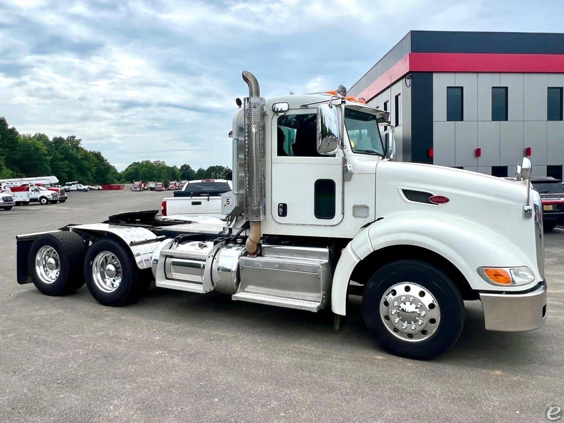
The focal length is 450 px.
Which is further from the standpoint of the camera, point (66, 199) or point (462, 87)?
point (66, 199)

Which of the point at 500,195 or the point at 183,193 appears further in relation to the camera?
the point at 183,193

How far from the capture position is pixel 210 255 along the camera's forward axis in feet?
18.3

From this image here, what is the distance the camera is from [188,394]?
371 cm

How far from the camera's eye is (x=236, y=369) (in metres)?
4.20

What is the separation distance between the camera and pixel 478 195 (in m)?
4.30

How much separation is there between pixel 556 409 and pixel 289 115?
3.80 m

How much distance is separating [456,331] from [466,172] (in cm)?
160

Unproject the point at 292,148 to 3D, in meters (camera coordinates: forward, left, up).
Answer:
(5.24, -0.13, 0.74)

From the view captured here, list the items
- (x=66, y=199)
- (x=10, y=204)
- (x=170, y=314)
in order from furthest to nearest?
1. (x=66, y=199)
2. (x=10, y=204)
3. (x=170, y=314)

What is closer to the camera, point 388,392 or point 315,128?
point 388,392

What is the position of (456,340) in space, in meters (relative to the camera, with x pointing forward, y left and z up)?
(4.31, -1.69, -1.25)

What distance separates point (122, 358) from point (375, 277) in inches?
105

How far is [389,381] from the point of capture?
3.95 m

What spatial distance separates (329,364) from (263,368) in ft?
2.13

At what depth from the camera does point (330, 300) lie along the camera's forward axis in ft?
16.9

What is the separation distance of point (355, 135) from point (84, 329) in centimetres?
396

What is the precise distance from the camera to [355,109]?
524cm

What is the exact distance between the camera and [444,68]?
736 inches

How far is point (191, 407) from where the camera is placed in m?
3.50

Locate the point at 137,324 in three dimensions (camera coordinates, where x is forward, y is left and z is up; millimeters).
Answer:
(5531, 1796, -1407)

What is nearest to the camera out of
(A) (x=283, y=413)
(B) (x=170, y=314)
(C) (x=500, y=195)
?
(A) (x=283, y=413)

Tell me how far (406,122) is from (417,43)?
3249 mm
